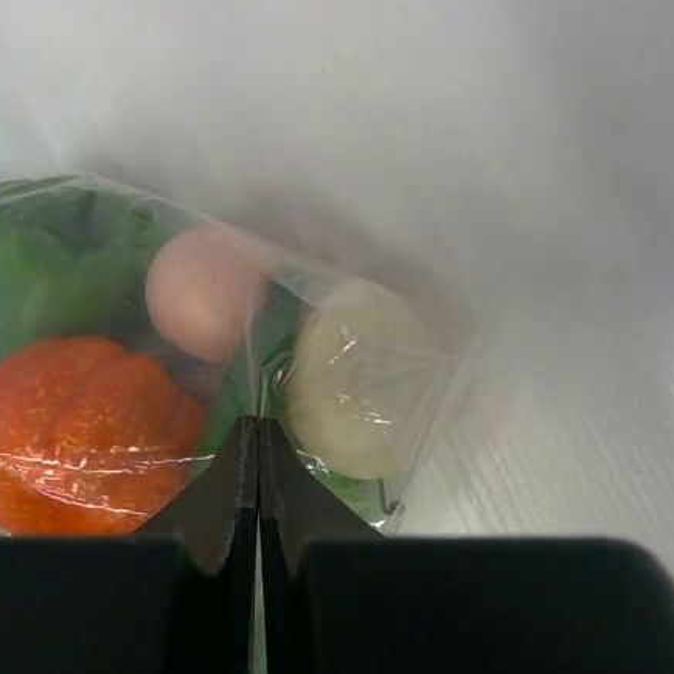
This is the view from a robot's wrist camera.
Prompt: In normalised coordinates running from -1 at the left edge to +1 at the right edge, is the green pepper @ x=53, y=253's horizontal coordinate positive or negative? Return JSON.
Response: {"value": "negative"}

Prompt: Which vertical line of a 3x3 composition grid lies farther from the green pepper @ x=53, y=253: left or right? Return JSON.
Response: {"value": "right"}

